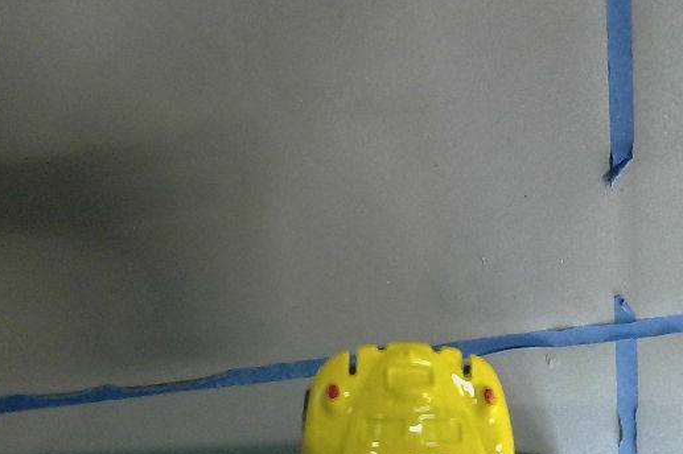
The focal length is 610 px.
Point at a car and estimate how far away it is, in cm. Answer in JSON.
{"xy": [407, 426], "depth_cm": 13.4}
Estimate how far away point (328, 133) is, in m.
0.265
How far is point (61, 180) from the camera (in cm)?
27.3
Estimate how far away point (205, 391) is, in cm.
30.4
